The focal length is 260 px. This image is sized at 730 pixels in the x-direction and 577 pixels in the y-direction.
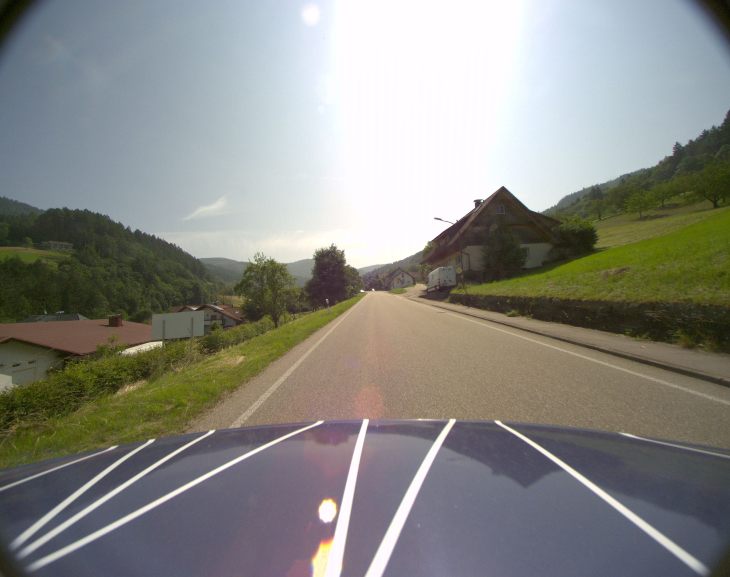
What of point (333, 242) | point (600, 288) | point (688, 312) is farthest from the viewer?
point (333, 242)

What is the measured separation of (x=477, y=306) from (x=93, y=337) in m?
38.1

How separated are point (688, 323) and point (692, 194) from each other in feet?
256

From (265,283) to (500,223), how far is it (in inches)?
1033

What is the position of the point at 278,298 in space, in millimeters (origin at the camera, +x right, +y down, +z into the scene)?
(-9412, 772, 27526)

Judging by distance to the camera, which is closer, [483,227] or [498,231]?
[498,231]

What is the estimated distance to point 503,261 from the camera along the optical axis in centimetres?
2756

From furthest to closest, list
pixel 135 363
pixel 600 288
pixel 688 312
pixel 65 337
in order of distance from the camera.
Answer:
1. pixel 65 337
2. pixel 135 363
3. pixel 600 288
4. pixel 688 312

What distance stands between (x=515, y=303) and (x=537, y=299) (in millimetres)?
1544

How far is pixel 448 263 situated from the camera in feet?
117

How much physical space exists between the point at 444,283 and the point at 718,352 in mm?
22573

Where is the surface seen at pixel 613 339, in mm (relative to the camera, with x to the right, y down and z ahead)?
(6607, 1288, 6864)

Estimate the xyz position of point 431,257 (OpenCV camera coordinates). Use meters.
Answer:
(9.47, -4.88, 37.27)

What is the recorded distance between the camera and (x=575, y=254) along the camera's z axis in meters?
31.2

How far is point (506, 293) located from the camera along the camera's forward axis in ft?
42.9

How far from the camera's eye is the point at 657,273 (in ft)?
23.5

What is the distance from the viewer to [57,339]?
948 inches

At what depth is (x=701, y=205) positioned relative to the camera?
59.9 m

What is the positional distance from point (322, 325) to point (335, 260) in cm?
3317

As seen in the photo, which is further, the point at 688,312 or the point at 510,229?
the point at 510,229

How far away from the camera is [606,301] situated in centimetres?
739

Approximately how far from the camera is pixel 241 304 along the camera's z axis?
171ft

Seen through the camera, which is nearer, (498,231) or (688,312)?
(688,312)
